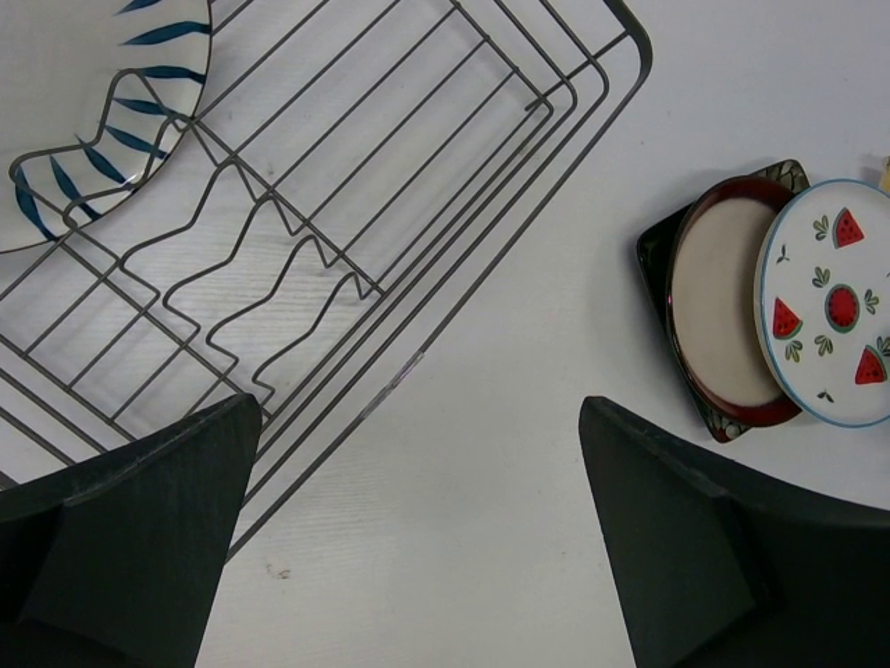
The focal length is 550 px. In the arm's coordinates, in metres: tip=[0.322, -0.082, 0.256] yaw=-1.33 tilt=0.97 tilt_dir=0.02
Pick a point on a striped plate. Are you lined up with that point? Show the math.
Striped plate: at (56, 112)
Spot straight below the gripper: (325, 382)
Offset right in the picture ≈ -0.158 m
Offset up in the picture ≈ 0.153 m
Picture right, in the arm's axes = (cos(yaw), sin(yaw)) = (cos(-1.33), sin(-1.33)) = (0.238, -0.971)
Picture up, in the arm's axes = (-sin(yaw), cos(yaw)) = (0.971, 0.238)
Move = offset right × picture right + offset up × picture up = -0.158 × (0.238, -0.971) + 0.153 × (0.971, 0.238) = (0.111, 0.190) m
New position = tip + move = (0.322, -0.082) + (0.111, 0.190) = (0.433, 0.108) m
Distance to move = √(0.111² + 0.190²) = 0.220 m
Lined up (within 0.02 m)? 0.220 ≥ 0.02, so no
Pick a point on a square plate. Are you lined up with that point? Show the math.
Square plate: at (657, 272)
Spot straight below the gripper: (325, 382)
Offset right in the picture ≈ 0.243 m
Offset up in the picture ≈ 0.084 m
Picture right, in the arm's axes = (cos(yaw), sin(yaw)) = (cos(-1.33), sin(-1.33)) = (0.238, -0.971)
Picture up, in the arm's axes = (-sin(yaw), cos(yaw)) = (0.971, 0.238)
Move = offset right × picture right + offset up × picture up = 0.243 × (0.238, -0.971) + 0.084 × (0.971, 0.238) = (0.139, -0.216) m
New position = tip + move = (0.322, -0.082) + (0.139, -0.216) = (0.461, -0.298) m
Distance to move = √(0.139² + (-0.216)²) = 0.257 m
Lined up (within 0.02 m)? 0.257 ≥ 0.02, so no
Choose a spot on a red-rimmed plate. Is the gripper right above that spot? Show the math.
Red-rimmed plate: at (716, 313)
Spot straight below the gripper: (325, 382)
Offset right in the picture ≈ 0.293 m
Offset up in the picture ≈ 0.055 m
Picture right, in the arm's axes = (cos(yaw), sin(yaw)) = (cos(-1.33), sin(-1.33)) = (0.238, -0.971)
Picture up, in the arm's axes = (-sin(yaw), cos(yaw)) = (0.971, 0.238)
Move = offset right × picture right + offset up × picture up = 0.293 × (0.238, -0.971) + 0.055 × (0.971, 0.238) = (0.123, -0.271) m
New position = tip + move = (0.322, -0.082) + (0.123, -0.271) = (0.445, -0.353) m
Distance to move = √(0.123² + (-0.271)²) = 0.298 m
Lined up (within 0.02 m)? 0.298 ≥ 0.02, so no
